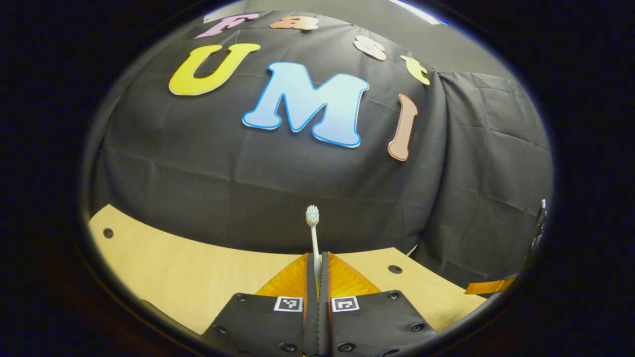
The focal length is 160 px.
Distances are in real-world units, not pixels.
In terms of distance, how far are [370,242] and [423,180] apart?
0.374 m

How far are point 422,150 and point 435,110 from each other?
30.2 centimetres

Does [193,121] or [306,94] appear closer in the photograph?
[193,121]

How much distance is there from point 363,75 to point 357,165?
424mm

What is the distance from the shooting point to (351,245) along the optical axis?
0.570 metres

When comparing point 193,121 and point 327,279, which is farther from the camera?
point 193,121

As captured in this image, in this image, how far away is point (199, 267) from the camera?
229 mm

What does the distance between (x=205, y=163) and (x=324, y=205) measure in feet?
1.338

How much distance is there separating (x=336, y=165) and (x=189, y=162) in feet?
1.531

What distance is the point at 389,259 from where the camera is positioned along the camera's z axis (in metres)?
0.462

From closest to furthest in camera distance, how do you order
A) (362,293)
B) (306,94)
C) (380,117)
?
(362,293)
(306,94)
(380,117)

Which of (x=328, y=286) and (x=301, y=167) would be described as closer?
(x=328, y=286)

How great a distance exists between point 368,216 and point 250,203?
1.354ft

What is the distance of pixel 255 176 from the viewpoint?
0.433m

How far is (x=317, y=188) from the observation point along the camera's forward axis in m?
0.517

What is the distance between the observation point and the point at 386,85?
1.653 feet

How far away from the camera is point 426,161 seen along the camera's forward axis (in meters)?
0.574

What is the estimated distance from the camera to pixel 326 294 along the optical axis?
0.224ft

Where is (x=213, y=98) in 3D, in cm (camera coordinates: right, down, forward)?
(-31.8, -29.5, 34.0)

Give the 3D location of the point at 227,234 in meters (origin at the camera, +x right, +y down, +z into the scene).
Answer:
(-0.288, 0.186, 0.424)

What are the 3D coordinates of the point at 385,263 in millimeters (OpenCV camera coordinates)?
(226, 303, 431)

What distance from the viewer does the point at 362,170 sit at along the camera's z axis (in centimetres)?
54.1

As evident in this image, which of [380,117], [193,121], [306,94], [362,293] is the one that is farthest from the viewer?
[380,117]
